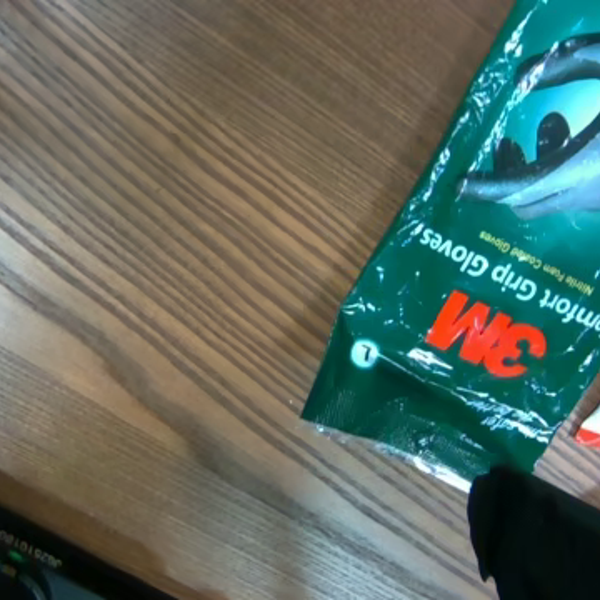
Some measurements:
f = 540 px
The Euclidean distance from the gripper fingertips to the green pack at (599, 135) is 24.3 cm.
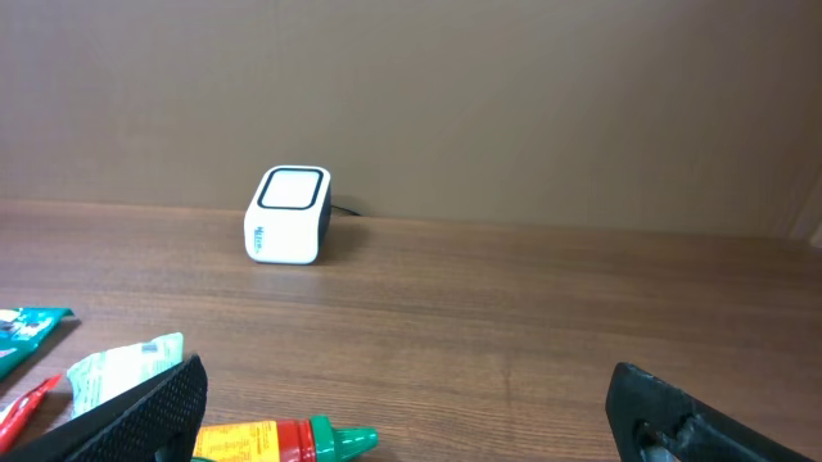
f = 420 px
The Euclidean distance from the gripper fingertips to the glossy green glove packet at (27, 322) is 44.0 cm.
